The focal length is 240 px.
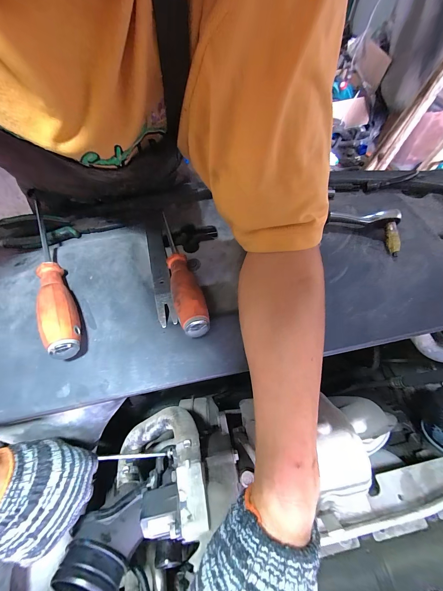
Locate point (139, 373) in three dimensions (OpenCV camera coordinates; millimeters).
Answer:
(-80, 76, 237)

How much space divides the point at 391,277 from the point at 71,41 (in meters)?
0.348

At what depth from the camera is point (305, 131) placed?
7.01 inches

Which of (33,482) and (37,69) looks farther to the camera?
(33,482)

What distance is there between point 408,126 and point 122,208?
1.748 meters

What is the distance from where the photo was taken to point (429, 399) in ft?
1.829

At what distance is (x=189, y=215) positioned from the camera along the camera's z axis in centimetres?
39.9

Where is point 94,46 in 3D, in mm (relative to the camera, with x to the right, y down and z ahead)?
(-80, -157, 154)

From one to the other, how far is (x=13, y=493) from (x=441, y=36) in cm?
228.7

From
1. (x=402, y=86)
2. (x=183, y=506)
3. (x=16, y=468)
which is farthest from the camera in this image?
(x=402, y=86)

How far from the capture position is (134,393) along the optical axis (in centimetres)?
23.2

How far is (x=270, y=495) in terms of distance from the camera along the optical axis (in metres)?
0.158

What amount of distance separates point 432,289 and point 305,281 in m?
0.167

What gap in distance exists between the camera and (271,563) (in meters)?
0.140

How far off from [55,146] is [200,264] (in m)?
0.185

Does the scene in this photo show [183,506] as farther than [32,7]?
Yes

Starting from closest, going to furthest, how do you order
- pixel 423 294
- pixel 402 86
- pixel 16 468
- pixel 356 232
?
pixel 16 468 → pixel 423 294 → pixel 356 232 → pixel 402 86

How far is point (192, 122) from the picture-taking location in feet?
0.663

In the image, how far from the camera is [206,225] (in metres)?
0.377

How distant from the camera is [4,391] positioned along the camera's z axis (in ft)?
0.775

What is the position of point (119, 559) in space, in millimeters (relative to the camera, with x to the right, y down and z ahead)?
(-104, 269, 248)

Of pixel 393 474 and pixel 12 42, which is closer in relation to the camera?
pixel 12 42
